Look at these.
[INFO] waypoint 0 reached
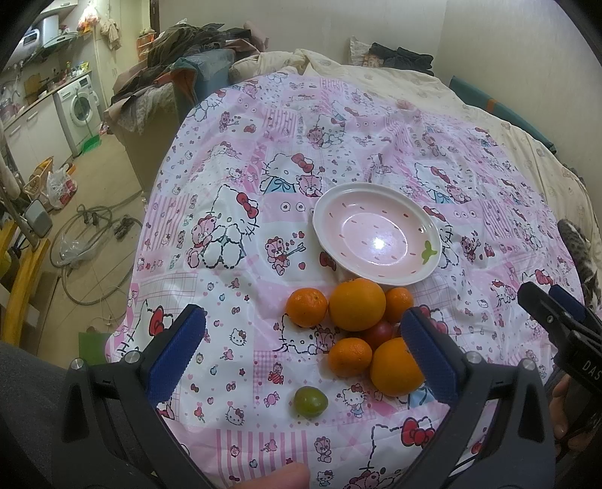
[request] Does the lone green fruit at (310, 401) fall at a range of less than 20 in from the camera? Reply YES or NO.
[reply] YES.
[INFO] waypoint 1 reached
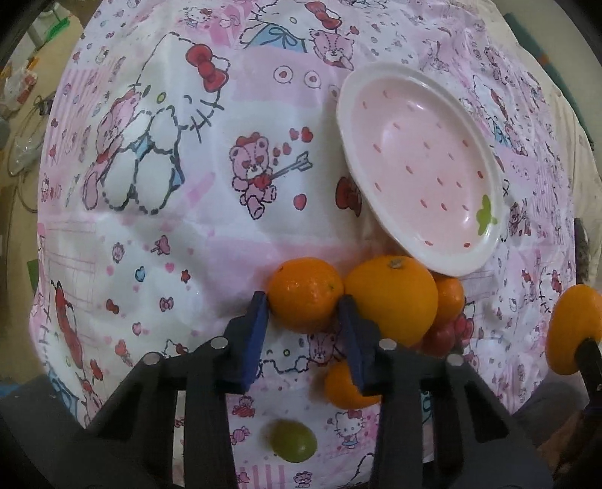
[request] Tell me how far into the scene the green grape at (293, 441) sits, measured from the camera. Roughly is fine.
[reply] 4 in.
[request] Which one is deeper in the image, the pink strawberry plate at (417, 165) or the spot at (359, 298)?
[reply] The pink strawberry plate at (417, 165).
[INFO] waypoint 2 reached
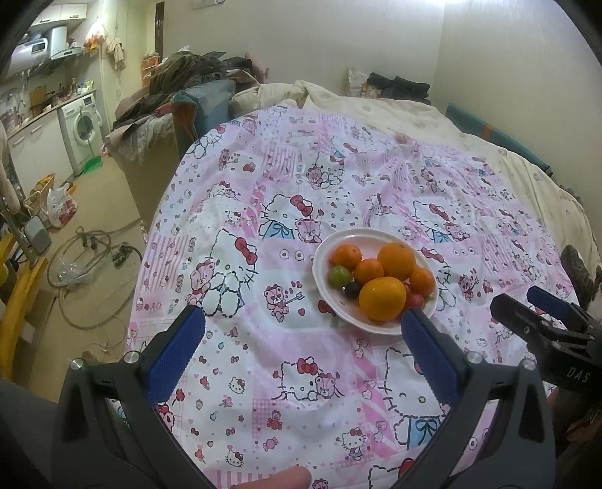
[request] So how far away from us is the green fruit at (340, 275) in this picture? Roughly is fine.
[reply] 12 in.
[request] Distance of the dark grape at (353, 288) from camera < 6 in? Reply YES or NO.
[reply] NO.
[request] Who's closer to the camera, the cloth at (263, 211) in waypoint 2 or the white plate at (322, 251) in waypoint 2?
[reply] The white plate.
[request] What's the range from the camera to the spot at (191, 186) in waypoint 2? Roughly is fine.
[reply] 16 in.
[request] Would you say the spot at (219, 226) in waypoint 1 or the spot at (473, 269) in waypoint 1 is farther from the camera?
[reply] The spot at (473, 269) in waypoint 1.
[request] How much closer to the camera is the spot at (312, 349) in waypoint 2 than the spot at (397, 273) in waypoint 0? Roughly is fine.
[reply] 2 in.
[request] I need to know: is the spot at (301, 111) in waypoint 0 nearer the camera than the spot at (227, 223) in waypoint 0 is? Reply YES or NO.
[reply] NO.
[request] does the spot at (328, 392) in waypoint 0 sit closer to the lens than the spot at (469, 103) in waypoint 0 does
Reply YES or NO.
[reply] YES.
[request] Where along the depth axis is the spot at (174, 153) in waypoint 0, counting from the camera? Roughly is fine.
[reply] 14 in.
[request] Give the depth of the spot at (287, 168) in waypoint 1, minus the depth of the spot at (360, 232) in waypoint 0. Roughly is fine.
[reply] -8 in.
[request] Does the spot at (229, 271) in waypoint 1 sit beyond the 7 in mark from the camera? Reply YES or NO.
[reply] NO.
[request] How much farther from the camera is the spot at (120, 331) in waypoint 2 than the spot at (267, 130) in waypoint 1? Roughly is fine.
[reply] 20 in.
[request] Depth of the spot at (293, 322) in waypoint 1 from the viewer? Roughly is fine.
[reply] 4 in.
